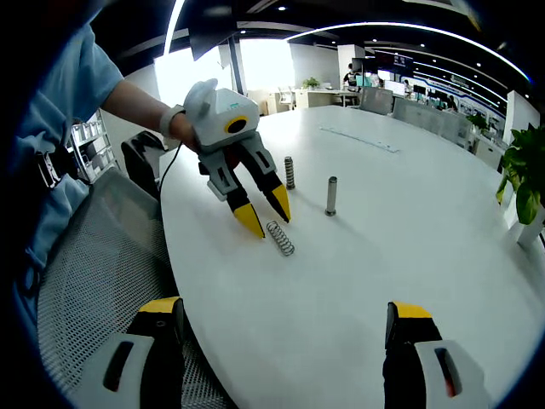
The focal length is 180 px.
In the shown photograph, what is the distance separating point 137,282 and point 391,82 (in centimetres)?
332.9

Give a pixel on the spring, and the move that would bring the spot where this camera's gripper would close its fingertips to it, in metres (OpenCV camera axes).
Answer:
(279, 238), offset (-0.005, -0.035, 0.096)

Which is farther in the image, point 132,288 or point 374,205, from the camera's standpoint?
point 374,205

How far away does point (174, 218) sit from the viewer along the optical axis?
294 mm

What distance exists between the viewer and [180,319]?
0.08m

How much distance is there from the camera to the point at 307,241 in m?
0.23

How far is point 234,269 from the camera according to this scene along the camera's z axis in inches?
8.06

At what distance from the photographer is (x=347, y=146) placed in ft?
1.47

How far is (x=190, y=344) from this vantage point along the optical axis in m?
0.14

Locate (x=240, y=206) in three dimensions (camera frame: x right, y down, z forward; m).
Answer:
(-0.048, -0.012, 0.213)

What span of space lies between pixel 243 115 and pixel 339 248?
0.19m

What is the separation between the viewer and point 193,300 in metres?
0.17

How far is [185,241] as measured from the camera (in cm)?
24.7

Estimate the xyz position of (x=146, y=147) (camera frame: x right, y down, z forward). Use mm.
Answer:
(-1011, -519, 1005)

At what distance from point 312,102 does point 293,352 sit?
13.804ft

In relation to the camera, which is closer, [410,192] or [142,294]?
[142,294]

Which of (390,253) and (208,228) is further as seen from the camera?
(208,228)

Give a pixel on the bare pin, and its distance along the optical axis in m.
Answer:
(331, 196), 0.235 m

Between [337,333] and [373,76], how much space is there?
13.272 feet
